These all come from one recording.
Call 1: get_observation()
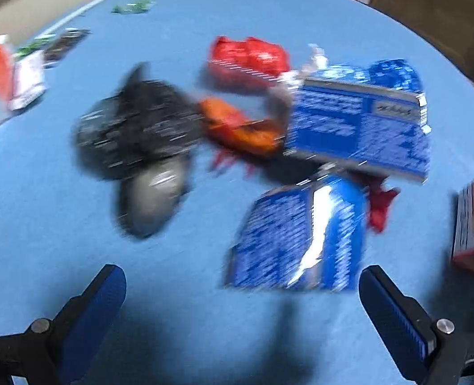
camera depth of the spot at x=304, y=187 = 17 centimetres.
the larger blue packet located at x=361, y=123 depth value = 15 centimetres.
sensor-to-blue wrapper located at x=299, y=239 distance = 16 centimetres.
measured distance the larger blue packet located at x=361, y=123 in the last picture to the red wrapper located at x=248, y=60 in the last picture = 13 centimetres.
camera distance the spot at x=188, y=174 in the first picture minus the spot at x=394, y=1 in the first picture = -150 centimetres.
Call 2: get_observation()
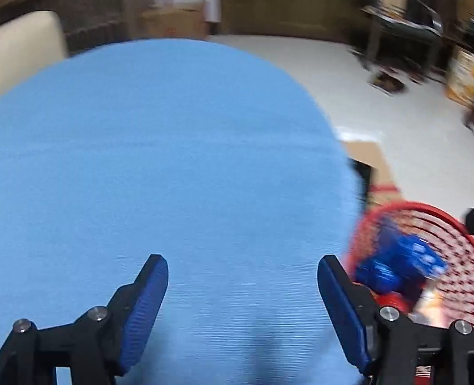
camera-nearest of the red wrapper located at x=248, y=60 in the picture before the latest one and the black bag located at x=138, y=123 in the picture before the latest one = The black bag.
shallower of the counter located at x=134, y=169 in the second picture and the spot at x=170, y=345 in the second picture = The spot at x=170, y=345 in the second picture.
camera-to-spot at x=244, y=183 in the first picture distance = 21 centimetres.
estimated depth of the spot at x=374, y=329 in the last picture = 7 centimetres.
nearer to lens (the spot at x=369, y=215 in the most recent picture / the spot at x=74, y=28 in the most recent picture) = The spot at x=369, y=215 in the most recent picture.
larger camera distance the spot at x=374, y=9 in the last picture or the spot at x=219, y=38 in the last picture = The spot at x=219, y=38 in the last picture.
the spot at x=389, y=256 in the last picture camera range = 32 centimetres.
